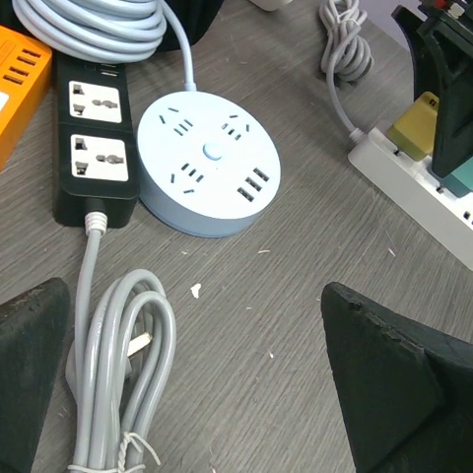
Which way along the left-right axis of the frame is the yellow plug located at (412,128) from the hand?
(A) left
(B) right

B

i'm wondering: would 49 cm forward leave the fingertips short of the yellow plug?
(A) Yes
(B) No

B

